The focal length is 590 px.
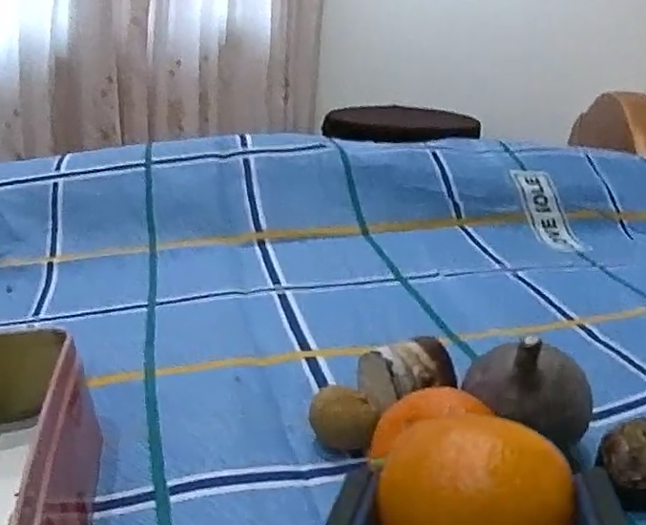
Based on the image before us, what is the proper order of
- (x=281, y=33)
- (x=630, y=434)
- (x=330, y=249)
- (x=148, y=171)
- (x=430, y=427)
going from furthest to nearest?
(x=281, y=33), (x=148, y=171), (x=330, y=249), (x=630, y=434), (x=430, y=427)

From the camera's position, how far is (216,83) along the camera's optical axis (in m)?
1.912

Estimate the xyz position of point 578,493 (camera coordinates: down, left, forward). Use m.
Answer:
(0.044, -0.047, 0.097)

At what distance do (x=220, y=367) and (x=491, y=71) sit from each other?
95.62 inches

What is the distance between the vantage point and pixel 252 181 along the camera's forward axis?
441 millimetres

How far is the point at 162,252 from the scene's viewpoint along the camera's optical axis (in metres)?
0.399

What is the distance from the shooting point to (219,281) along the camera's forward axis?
36.1 centimetres

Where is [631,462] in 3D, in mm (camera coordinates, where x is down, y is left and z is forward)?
(70, -107, 176)

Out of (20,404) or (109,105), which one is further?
(109,105)

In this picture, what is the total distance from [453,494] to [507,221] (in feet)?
1.253

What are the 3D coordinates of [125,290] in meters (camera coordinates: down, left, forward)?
(0.014, 0.126, 0.354)

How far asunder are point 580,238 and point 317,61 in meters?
2.260

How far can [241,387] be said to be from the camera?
25.7 cm

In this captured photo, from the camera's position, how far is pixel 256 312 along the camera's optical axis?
322mm

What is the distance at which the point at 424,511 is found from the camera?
0.097 m

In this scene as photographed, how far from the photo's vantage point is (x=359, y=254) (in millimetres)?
399

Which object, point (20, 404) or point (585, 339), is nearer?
point (20, 404)

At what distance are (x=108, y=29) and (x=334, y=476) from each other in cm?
138.3

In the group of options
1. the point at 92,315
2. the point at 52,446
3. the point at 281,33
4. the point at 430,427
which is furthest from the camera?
the point at 281,33

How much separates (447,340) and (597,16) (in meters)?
2.422

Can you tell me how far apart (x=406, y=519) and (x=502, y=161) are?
0.423 m

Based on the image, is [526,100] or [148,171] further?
[526,100]

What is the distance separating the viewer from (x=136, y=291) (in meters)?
0.353
